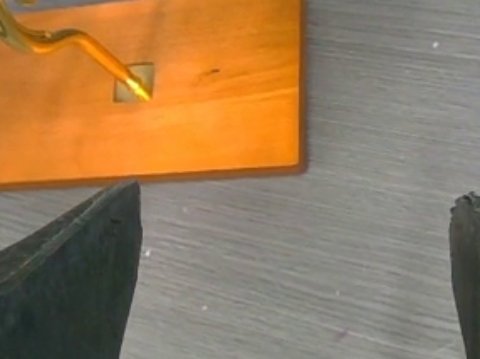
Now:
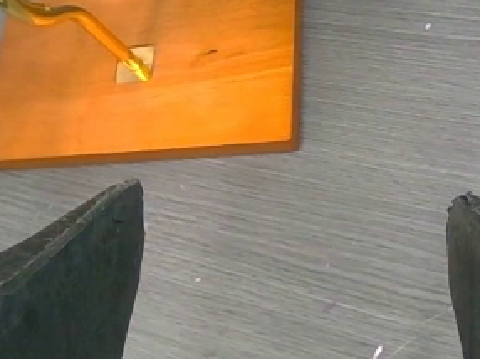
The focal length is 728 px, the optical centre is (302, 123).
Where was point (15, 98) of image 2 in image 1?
[9, 117]
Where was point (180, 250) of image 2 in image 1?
[185, 277]
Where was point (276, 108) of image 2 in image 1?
[282, 131]
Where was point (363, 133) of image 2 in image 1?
[371, 155]
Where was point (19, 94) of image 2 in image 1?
[12, 114]
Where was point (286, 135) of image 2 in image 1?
[292, 159]
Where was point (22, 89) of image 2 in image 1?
[16, 108]
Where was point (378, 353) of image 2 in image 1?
out of view
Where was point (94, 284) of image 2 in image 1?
on the gripper
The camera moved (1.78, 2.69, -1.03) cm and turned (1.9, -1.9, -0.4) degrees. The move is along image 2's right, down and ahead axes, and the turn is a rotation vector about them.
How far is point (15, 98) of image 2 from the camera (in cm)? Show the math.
Same point in image 1: (9, 117)
Lens distortion: small
Corrected for the turn = (9, 117) rotated by (-1.9, 1.9, 0.4) degrees = (37, 139)
Parallax in y = 139 - 98 = 41 px
Pixels from centre = 139 - 123 = 16 px
Depth = (focal length · move down - pixels from centre · move ahead) / parallax = (728 · 2.69 - 16 · (-1.03)) / 41 = (1958.32 - (-16.48)) / 41 = 1974.8 / 41 = 48.2 cm
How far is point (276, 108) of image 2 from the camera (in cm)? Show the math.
Same point in image 1: (282, 131)
Lens distortion: small
Corrected for the turn = (282, 131) rotated by (-1.9, 1.9, 0.4) degrees = (306, 155)
Parallax in y = 155 - 108 = 47 px
Pixels from centre = 155 - 123 = 32 px
Depth = (focal length · move down - pixels from centre · move ahead) / parallax = (728 · 2.69 - 32 · (-1.03)) / 47 = (1958.32 - (-32.96)) / 47 = 1991.28 / 47 = 42.4 cm
